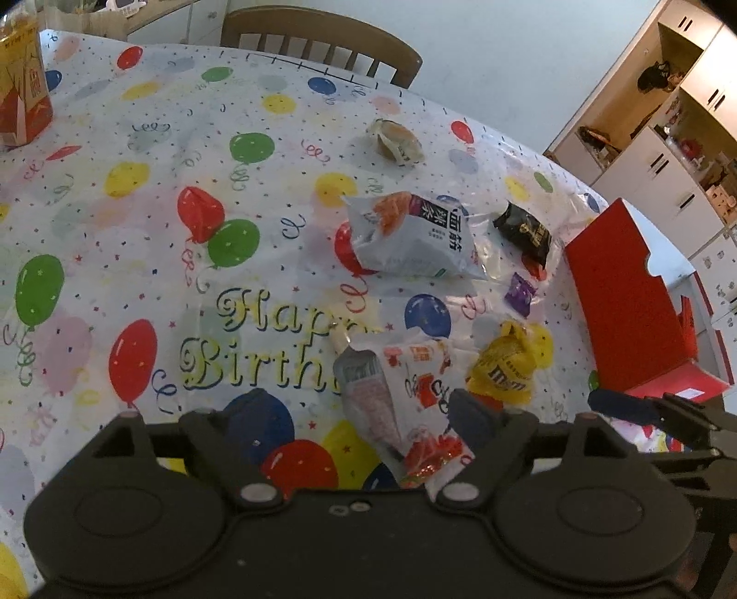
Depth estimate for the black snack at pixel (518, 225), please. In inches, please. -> 13 inches.
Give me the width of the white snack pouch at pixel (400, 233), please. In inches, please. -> 2 inches.
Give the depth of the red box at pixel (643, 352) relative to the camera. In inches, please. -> 10 inches.
